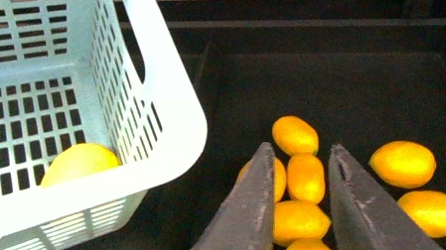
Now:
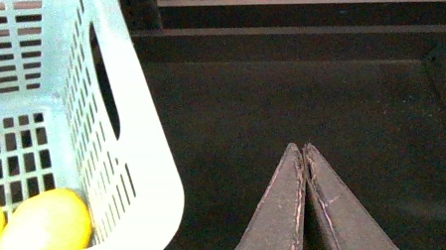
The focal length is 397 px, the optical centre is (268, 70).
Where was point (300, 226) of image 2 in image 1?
on the gripper
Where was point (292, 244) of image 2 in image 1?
on the gripper
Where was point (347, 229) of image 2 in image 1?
on the gripper
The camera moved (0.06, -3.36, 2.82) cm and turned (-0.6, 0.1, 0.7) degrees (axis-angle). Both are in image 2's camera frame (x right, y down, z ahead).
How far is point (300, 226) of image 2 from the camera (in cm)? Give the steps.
In image 1: it moves with the camera, so can't triangulate
Depth by eye ≈ 7.3 cm
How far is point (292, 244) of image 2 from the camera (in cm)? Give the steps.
In image 1: it moves with the camera, so can't triangulate
Depth by eye ≈ 6.7 cm
